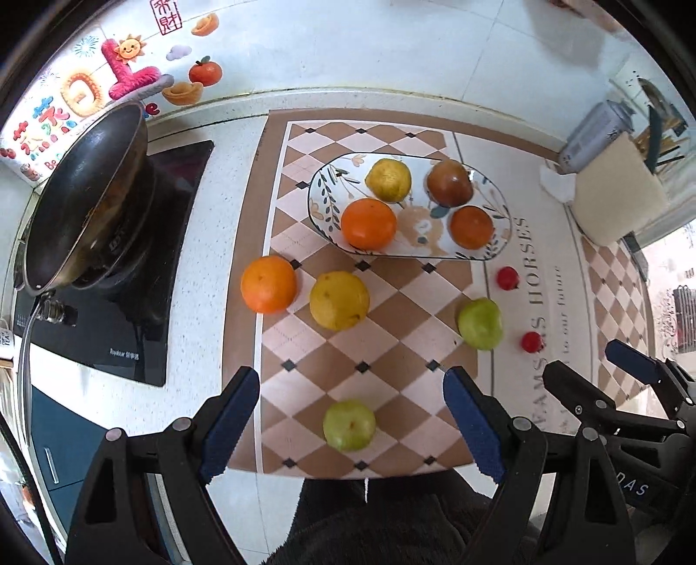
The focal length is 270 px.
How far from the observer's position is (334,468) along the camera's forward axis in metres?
0.27

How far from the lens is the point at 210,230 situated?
330mm

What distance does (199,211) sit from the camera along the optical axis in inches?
13.26

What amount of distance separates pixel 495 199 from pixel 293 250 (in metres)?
0.30

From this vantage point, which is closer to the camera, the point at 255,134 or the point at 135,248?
the point at 135,248

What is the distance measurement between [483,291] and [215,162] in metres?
0.45

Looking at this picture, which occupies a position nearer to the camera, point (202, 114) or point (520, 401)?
point (520, 401)

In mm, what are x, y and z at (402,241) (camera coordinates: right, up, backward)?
(65, 66, -323)

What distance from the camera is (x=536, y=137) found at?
1.283 ft

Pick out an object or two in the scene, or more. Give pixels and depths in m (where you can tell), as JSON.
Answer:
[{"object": "patterned oval plate", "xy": [324, 191], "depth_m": 0.329}, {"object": "black cooktop", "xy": [131, 313], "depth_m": 0.292}, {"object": "yellow fruit", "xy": [339, 300], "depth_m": 0.255}, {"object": "dark pan", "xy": [87, 200]}]

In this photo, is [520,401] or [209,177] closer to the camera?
[520,401]

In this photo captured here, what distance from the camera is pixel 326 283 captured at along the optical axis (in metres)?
0.26

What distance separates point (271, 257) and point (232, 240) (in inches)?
3.67

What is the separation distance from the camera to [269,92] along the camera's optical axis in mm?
349

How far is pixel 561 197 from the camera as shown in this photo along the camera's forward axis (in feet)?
1.20

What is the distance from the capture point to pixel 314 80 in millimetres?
337

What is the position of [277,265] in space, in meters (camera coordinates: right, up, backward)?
(-0.077, 0.031, -0.274)

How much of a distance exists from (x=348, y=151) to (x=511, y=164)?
0.30m
